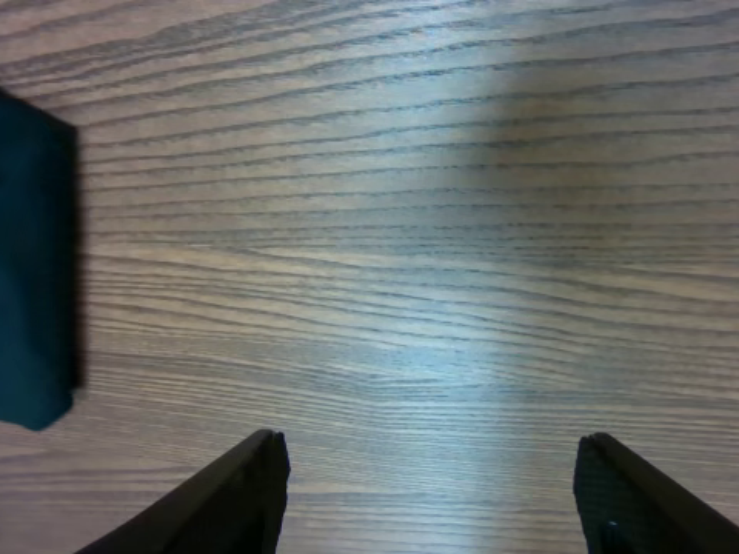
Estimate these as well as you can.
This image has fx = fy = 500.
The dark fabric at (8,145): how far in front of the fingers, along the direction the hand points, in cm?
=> 17.2
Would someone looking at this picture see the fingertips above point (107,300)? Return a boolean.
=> false
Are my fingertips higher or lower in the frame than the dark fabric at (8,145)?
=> lower
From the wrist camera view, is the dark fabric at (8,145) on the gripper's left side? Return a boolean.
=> true
